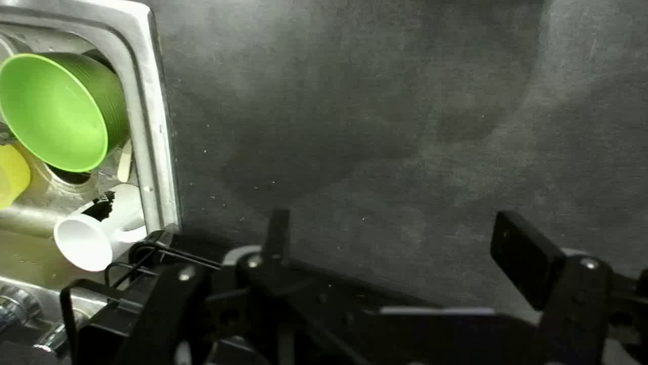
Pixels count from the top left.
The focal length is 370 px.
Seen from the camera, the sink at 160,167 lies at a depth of 15.6 in.
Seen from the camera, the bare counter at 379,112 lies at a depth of 12.5 in.
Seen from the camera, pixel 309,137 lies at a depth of 13.5 in.
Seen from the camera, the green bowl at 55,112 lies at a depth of 15.2 in.
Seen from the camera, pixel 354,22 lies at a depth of 11.4 in.
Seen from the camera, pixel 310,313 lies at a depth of 3.3 in.
